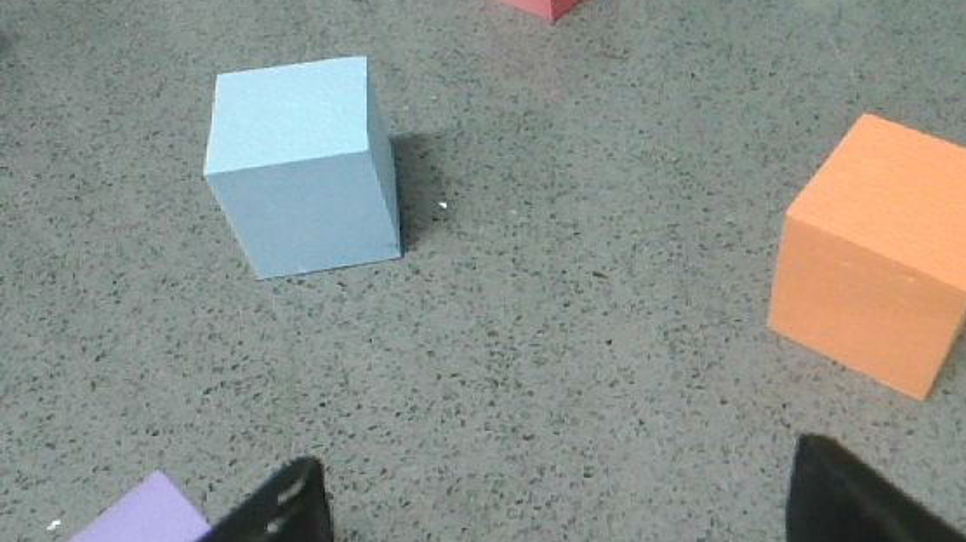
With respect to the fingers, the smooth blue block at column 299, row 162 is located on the left.
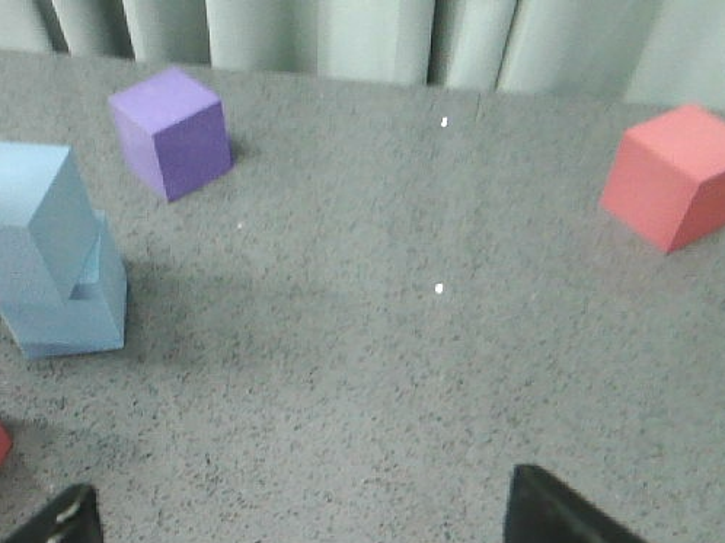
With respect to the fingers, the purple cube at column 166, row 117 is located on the left.
